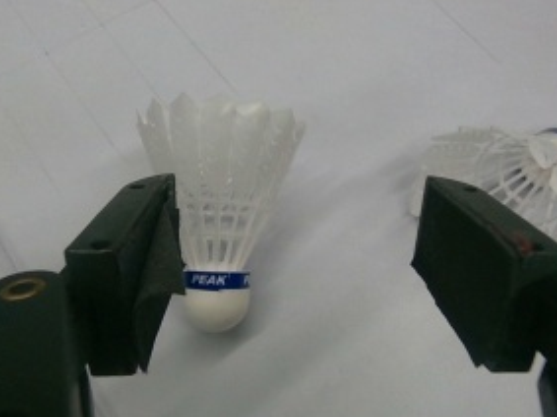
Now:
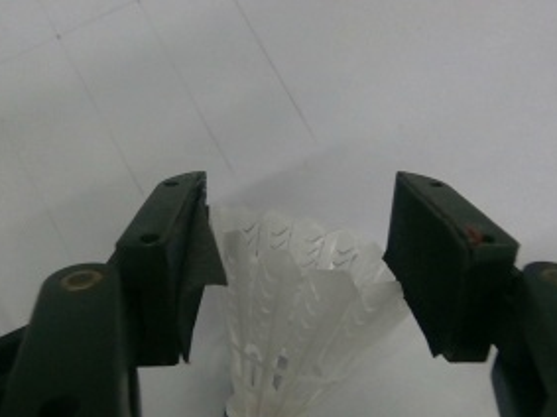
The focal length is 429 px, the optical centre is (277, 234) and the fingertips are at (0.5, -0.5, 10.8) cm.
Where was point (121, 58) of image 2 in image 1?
[92, 61]
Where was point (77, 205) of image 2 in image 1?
[65, 159]
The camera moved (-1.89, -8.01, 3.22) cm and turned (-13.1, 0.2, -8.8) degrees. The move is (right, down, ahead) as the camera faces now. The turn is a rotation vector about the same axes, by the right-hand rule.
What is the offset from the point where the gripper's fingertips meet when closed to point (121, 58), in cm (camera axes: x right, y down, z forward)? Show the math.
In image 1: (92, 61)
Lens distortion: small
Corrected for the turn = (92, 61) rotated by (13.1, -0.2, 8.8) degrees = (105, -99)
Parallax in y = -99 − 58 = -157 px
Pixels from centre = -99 − 234 = -333 px
Depth = (focal length × move down − pixels from centre × move ahead) / parallax = (429 × (-8.01) − (-333) × 3.22) / (-157) = (-3436.29 − (-1072.26)) / (-157) = -2364.03 / (-157) = 15.1 cm
Right of the camera ≈ -5.6 cm
Down from the camera ≈ -6.3 cm
Offset = (right, down, depth) − fingertips = (-5.6, -6.3, 15.1) − (0.5, -0.5, 10.8) = (-6.1, -5.8, 4.3) cm
Would closing now pinch that exact spot? no
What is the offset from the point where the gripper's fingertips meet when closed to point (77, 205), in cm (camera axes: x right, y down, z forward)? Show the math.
In image 1: (65, 159)
Lens distortion: small
Corrected for the turn = (65, 159) rotated by (13.1, -0.2, 8.8) degrees = (69, 16)
Parallax in y = 16 − 205 = -189 px
Pixels from centre = 16 − 234 = -218 px
Depth = (focal length × move down − pixels from centre × move ahead) / parallax = (429 × (-8.01) − (-218) × 3.22) / (-189) = (-3436.29 − (-701.96)) / (-189) = -2734.33 / (-189) = 14.5 cm
Right of the camera = (x − centre x) × depth / focal length = (77 − 277) × 14.5 / 429 = -6.8 cm
Down from the camera = (y − centre y) × depth / focal length = (205 − 234) × 14.5 / 429 = -1.0 cm
Offset = (right, down, depth) − fingertips = (-6.8, -1.0, 14.5) − (0.5, -0.5, 10.8) = (-7.3, -0.5, 3.7) cm
Would closing now pinch that exact spot? no
